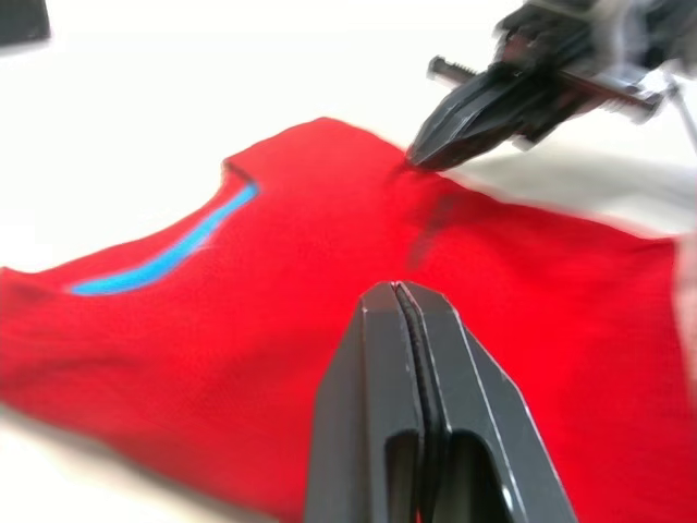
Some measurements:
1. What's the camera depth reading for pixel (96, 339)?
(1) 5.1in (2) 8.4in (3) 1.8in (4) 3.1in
(1) 5.1in
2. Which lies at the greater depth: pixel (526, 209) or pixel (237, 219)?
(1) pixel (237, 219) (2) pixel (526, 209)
(2) pixel (526, 209)
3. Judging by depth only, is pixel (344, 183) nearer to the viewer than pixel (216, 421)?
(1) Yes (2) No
(2) No
